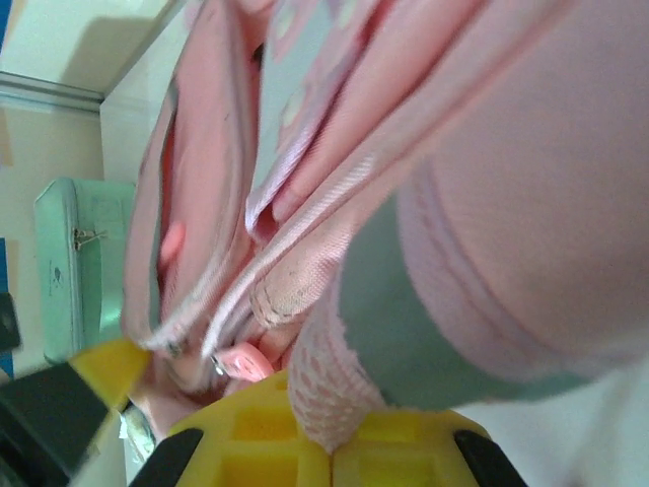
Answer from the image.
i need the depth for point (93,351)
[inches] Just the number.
8.1
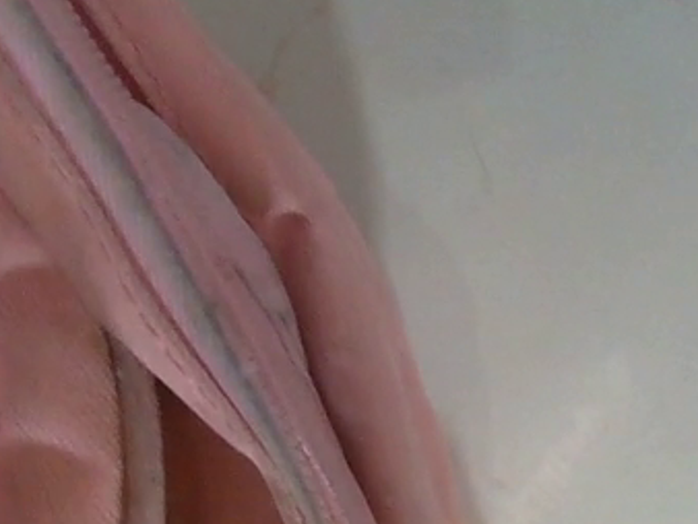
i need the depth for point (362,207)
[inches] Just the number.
6.8
